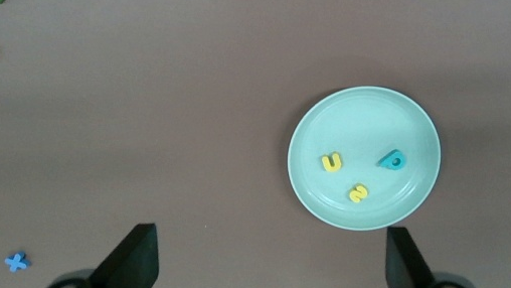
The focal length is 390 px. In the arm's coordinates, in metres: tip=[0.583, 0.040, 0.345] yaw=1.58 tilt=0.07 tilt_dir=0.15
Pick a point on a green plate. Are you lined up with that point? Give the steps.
Green plate: at (364, 122)
Where the gripper would land: (287, 90)
Error right in the image: about 0.101 m
Error up in the image: about -0.044 m
Image right, in the arm's axes = (cos(yaw), sin(yaw)) = (cos(1.58), sin(1.58)) = (-0.009, 1.000)
Image up, in the arm's axes = (-sin(yaw), cos(yaw)) = (-1.000, -0.009)
Move = error right * image right + error up * image up = 0.101 * (-0.009, 1.000) + (-0.044) * (-1.000, -0.009) = (0.043, 0.101) m
Target = tip + move = (0.583, 0.040) + (0.043, 0.101) = (0.626, 0.141) m
Length of the move = sqrt(0.043^2 + 0.101^2) = 0.110 m
Lined up (within 0.02 m)? 0.110 >= 0.02, so no
